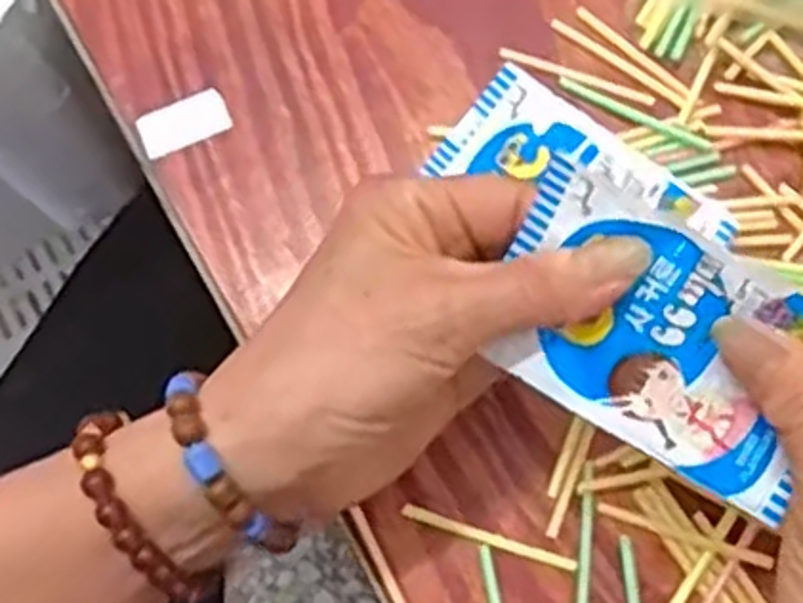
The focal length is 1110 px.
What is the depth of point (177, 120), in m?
0.41
